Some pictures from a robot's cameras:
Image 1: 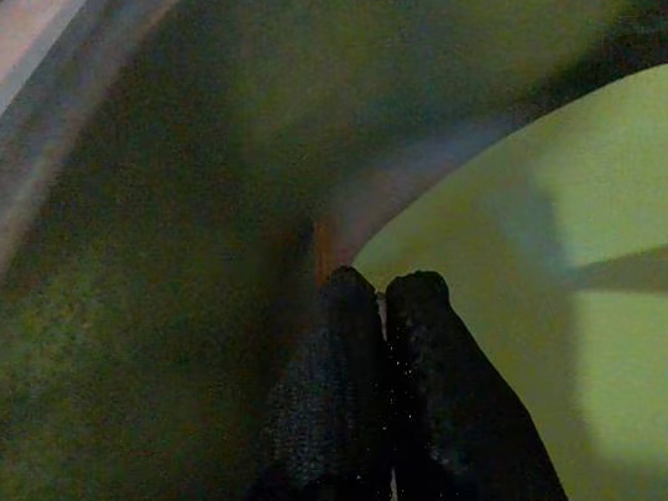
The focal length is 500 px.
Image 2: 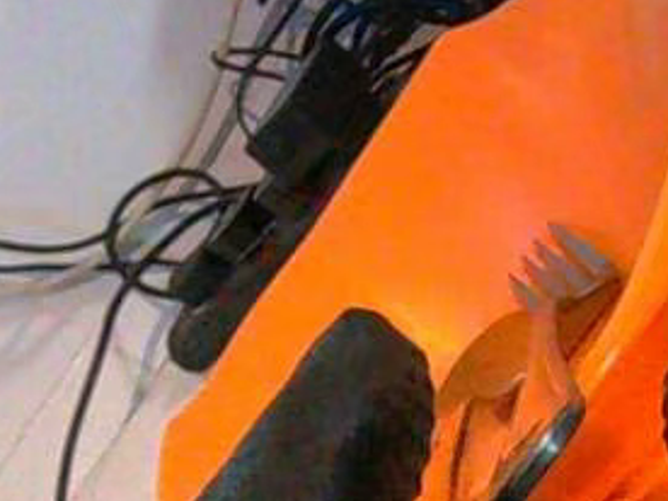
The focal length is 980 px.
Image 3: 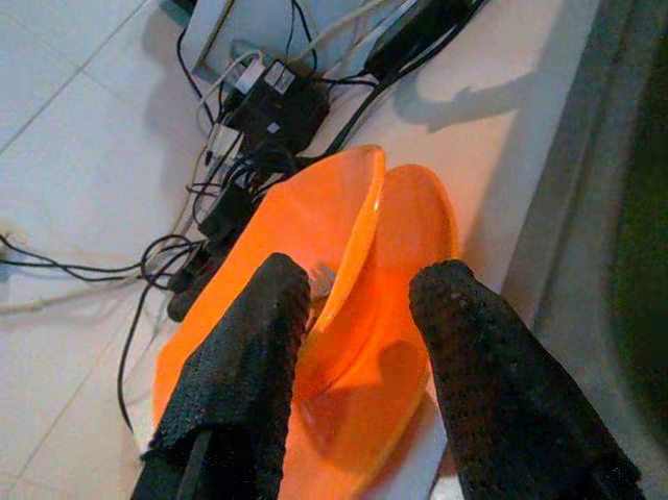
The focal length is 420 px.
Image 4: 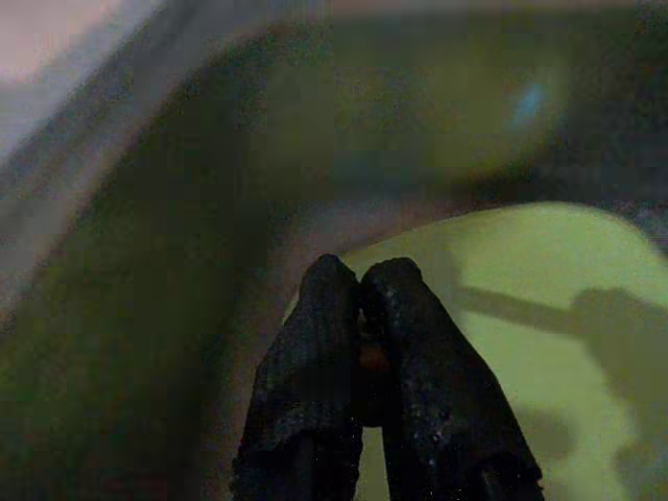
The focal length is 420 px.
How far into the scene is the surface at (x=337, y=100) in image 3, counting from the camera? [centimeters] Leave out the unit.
61.4
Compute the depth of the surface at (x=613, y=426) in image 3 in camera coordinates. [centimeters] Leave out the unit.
12.1
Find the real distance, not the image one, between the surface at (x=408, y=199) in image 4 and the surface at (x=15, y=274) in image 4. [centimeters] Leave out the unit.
25.1
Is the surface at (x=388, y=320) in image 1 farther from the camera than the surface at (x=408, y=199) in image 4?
No.
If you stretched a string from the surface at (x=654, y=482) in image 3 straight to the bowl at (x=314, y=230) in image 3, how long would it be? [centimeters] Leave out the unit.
21.9
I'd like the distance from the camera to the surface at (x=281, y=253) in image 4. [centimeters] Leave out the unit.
29.0
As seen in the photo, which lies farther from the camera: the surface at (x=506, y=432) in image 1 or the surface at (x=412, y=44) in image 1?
surface at (x=412, y=44) in image 1
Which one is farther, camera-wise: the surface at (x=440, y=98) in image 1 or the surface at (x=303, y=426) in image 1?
surface at (x=440, y=98) in image 1
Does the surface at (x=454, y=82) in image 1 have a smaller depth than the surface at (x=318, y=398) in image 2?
No.
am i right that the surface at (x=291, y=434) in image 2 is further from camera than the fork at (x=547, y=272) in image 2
No.
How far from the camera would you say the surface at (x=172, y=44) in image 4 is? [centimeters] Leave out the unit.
21.6
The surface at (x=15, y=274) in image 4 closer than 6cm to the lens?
No.
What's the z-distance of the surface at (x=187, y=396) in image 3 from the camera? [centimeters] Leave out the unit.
6.2
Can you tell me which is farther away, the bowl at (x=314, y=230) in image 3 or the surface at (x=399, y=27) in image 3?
surface at (x=399, y=27) in image 3
